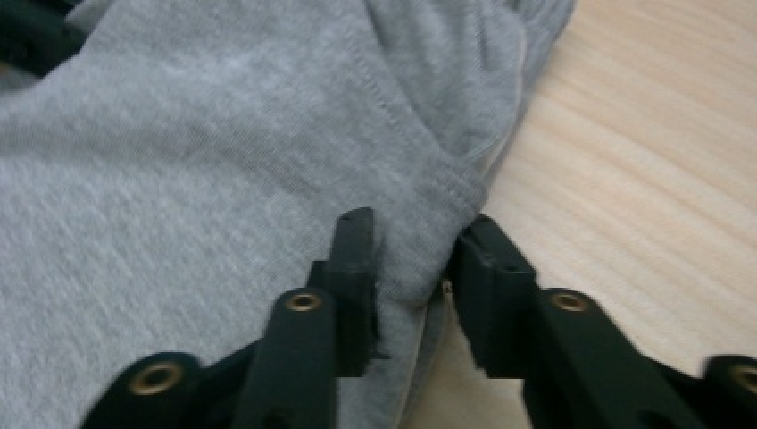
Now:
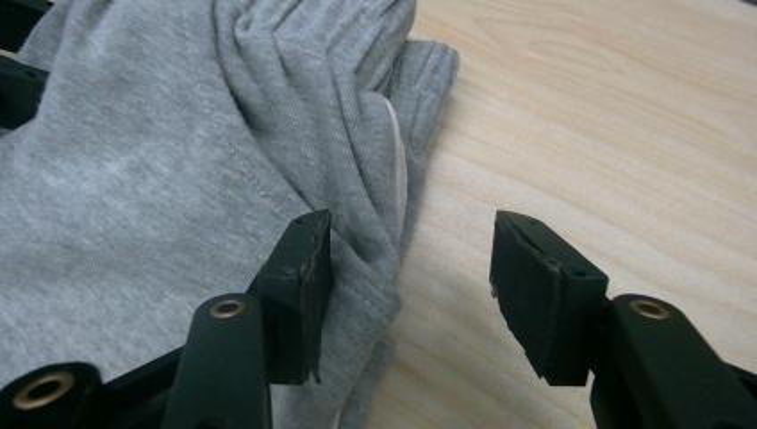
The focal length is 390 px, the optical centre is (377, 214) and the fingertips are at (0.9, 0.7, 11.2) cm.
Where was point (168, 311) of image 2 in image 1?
[277, 207]
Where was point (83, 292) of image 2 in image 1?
[197, 177]
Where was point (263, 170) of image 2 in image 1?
[384, 80]
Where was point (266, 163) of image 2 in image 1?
[389, 73]
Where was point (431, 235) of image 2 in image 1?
[523, 170]
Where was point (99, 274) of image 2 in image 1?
[215, 161]
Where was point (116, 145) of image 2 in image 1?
[238, 41]
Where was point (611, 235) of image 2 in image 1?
[707, 193]
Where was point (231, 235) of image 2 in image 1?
[349, 138]
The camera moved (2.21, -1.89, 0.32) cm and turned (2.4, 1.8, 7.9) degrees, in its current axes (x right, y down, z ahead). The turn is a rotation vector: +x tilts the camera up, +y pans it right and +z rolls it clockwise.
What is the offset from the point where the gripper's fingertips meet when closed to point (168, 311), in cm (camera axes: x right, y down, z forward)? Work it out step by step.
Match in image 1: (277, 207)
Lens distortion: small
Corrected for the turn = (277, 207) rotated by (-2.4, -1.8, -7.9) degrees = (265, 238)
Shift in x = 265 − 168 = 97 px
Pixels from centre = 265 − 377 = -112 px
Depth = (focal length × move right − pixels from centre × move ahead) ÷ shift = (390 × 2.21 − (-112) × 0.32) ÷ 97 = (861.9 − (-35.84)) ÷ 97 = 897.74 ÷ 97 = 9.3 cm
Right of the camera = (x − centre x) × depth ÷ focal length = (168 − 377) × 9.3 ÷ 390 = -5.0 cm
Down from the camera = (y − centre y) × depth ÷ focal length = (311 − 214) × 9.3 ÷ 390 = 2.3 cm
Offset = (right, down, depth) − fingertips = (-5.0, 2.3, 9.3) − (0.9, 0.7, 11.2) = (-5.9, 1.6, -1.9) cm
Between the fingers? no
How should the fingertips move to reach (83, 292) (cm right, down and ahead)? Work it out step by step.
Match in image 1: (197, 177)
Lens distortion: small
Corrected for the turn = (197, 177) rotated by (-2.4, -1.8, -7.9) degrees = (180, 219)
Shift in x = 180 − 83 = 97 px
Pixels from centre = 180 − 377 = -197 px
Depth = (focal length × move right − pixels from centre × move ahead) ÷ shift = (390 × 2.21 − (-197) × 0.32) ÷ 97 = (861.9 − (-63.04)) ÷ 97 = 924.94 ÷ 97 = 9.5 cm
Right of the camera = (x − centre x) × depth ÷ focal length = (83 − 377) × 9.5 ÷ 390 = -7.2 cm
Down from the camera = (y − centre y) × depth ÷ focal length = (292 − 214) × 9.5 ÷ 390 = 1.9 cm
Offset = (right, down, depth) − fingertips = (-7.2, 1.9, 9.5) − (0.9, 0.7, 11.2) = (-8.1, 1.2, -1.7) cm
Between the fingers? no
